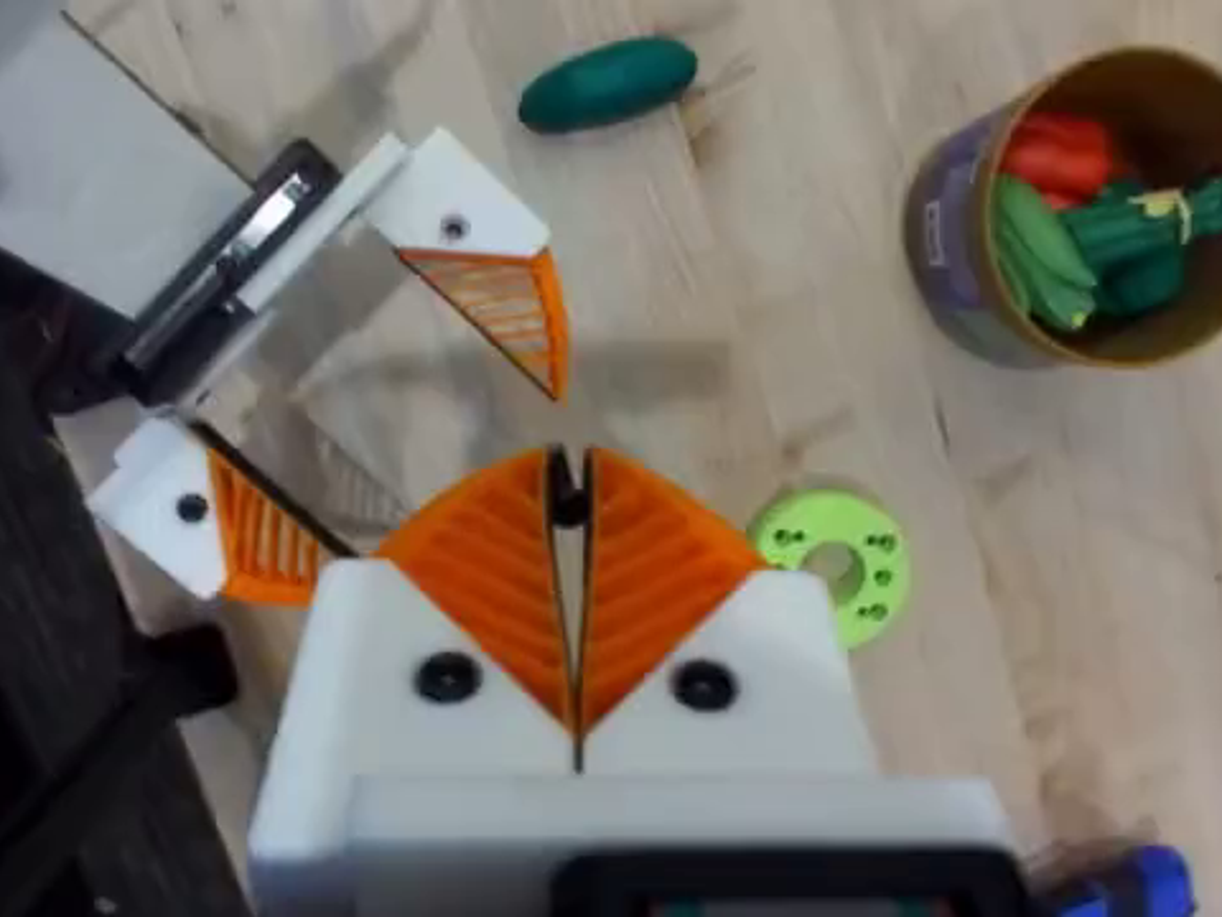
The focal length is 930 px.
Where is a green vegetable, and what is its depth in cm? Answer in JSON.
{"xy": [607, 85], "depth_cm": 45.0}
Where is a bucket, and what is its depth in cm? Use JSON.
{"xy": [1116, 192], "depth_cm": 44.4}
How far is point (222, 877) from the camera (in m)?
1.388
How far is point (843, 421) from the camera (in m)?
0.510
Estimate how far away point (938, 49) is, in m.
0.490
